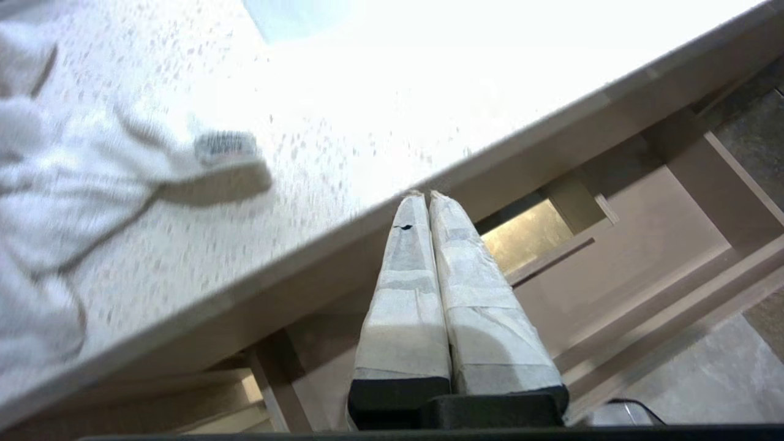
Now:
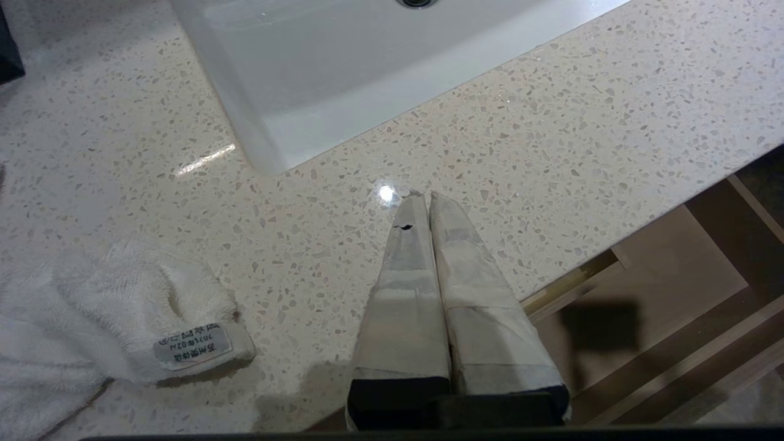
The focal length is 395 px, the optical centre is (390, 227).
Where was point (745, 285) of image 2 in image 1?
[725, 247]
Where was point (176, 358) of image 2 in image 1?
[212, 150]
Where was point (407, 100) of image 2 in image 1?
hidden
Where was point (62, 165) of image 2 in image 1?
[106, 43]
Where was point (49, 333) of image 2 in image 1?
[104, 154]
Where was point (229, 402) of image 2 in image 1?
[251, 217]
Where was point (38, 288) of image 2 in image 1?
[95, 120]
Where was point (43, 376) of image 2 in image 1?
[100, 186]
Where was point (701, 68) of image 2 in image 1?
out of view
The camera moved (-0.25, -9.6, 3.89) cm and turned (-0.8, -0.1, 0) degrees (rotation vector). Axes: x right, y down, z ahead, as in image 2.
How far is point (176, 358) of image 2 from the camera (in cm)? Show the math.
Match in image 1: (212, 150)
Lens distortion: small
With the camera's turn undone = (212, 150) rotated by (0.8, 0.1, 0) degrees = (212, 144)
Parallax in y = 144 - 358 = -214 px
Pixels from centre = 144 - 227 = -83 px
Depth = (focal length * move down - pixels from centre * move ahead) / parallax = (395 * (-9.6) - (-83) * 3.89) / (-214) = (-3792 - (-322.87)) / (-214) = -3469.13 / (-214) = 16.2 cm
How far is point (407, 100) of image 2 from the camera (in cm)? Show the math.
Match in image 1: hidden, so can't triangulate
Estimated depth: about 41.1 cm
